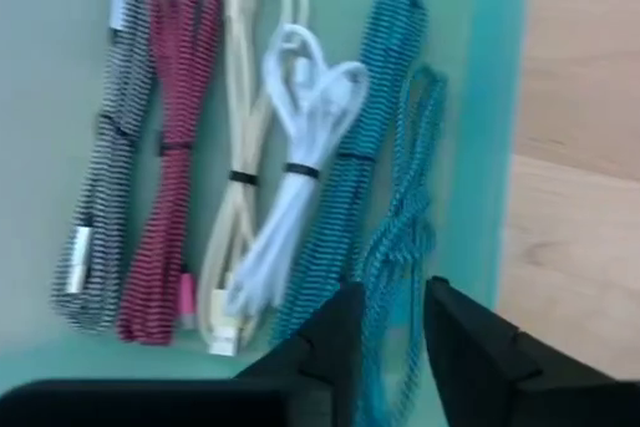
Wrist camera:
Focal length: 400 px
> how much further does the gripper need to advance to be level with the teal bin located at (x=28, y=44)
Looks like 125 millimetres.
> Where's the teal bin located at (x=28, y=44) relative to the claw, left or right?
I'm going with left.
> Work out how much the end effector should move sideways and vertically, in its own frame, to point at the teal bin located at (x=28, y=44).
You'd move 173 millimetres left and 71 millimetres up.
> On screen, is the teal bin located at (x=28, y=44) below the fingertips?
No.
